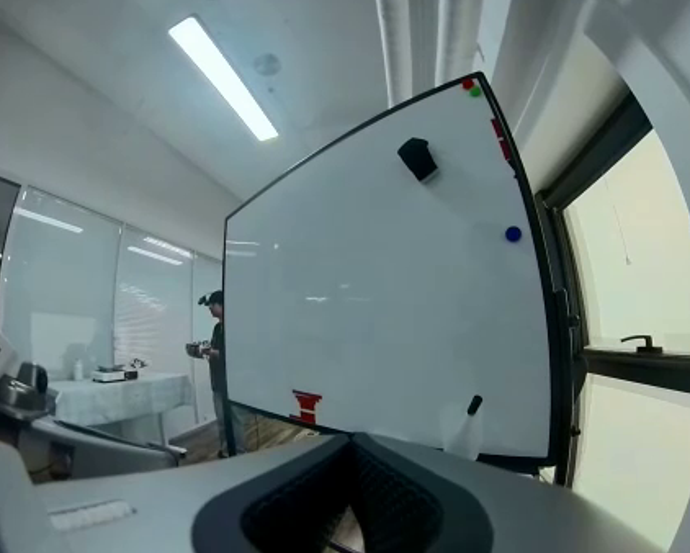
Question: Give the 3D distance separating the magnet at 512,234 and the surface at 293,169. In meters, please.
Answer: 0.759 m

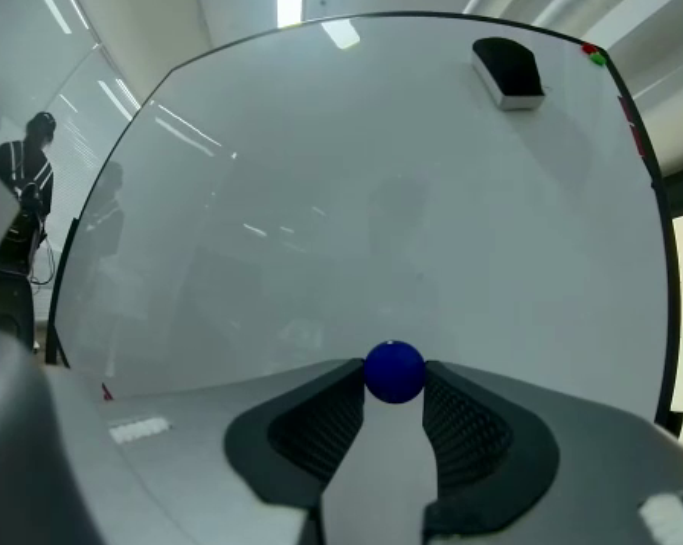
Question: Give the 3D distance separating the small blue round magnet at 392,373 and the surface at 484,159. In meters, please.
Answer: 0.199 m

